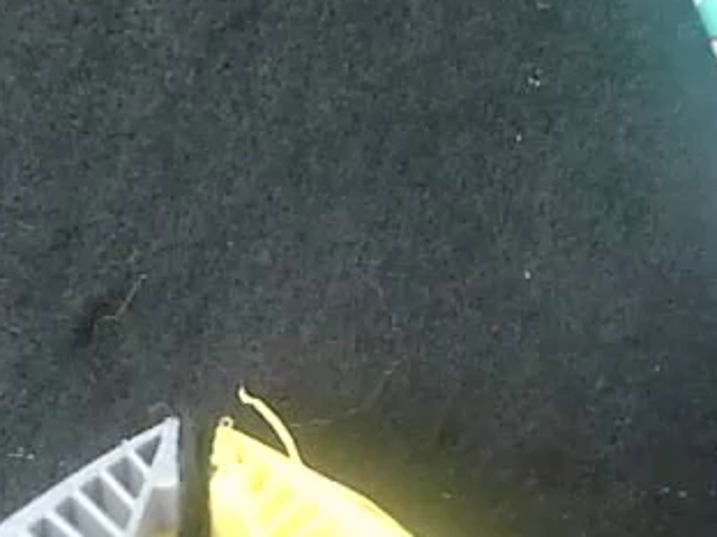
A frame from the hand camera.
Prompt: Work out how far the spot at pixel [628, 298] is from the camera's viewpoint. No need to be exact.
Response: Estimated at 15 cm.

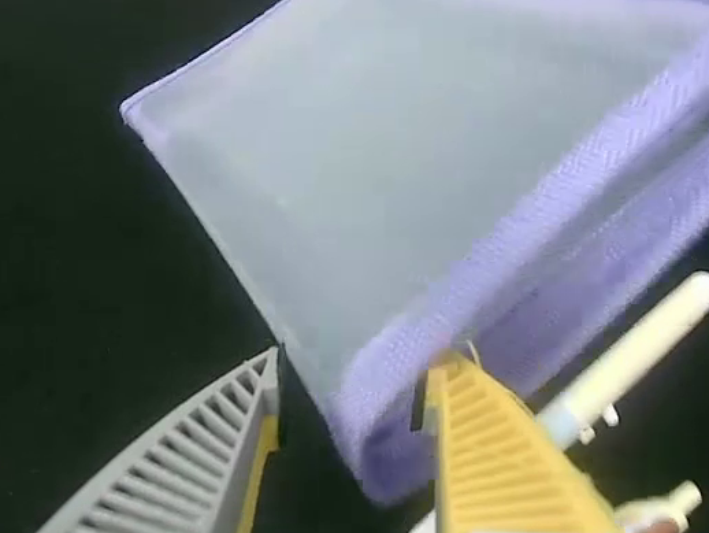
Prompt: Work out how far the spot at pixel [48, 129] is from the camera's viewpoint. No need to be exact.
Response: Estimated at 31 cm.

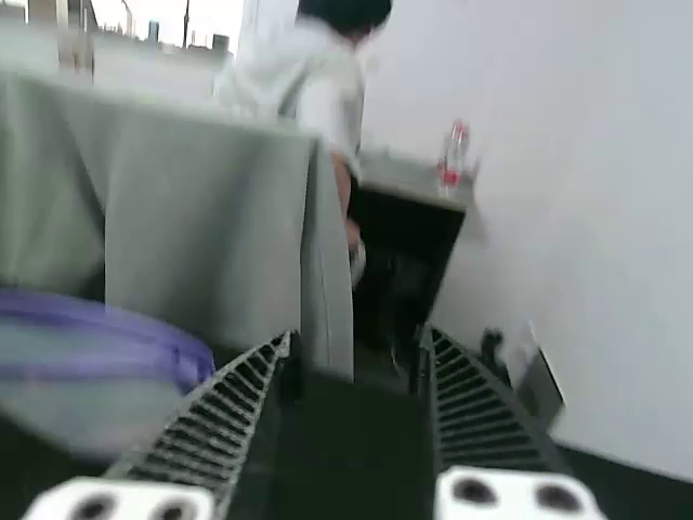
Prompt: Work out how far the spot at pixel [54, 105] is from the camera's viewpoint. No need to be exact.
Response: Estimated at 62 cm.

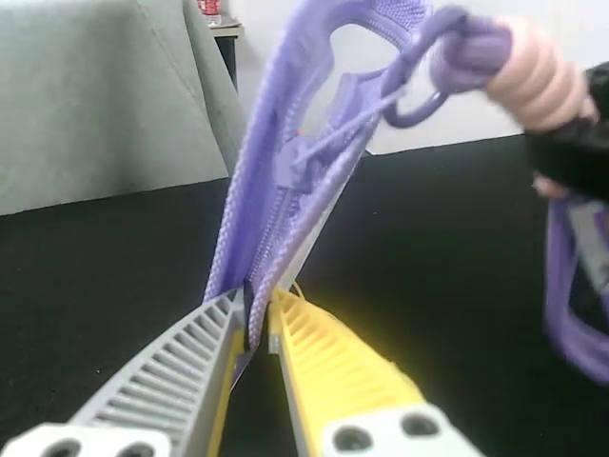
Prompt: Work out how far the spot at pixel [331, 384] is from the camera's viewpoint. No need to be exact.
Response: Estimated at 9 cm.

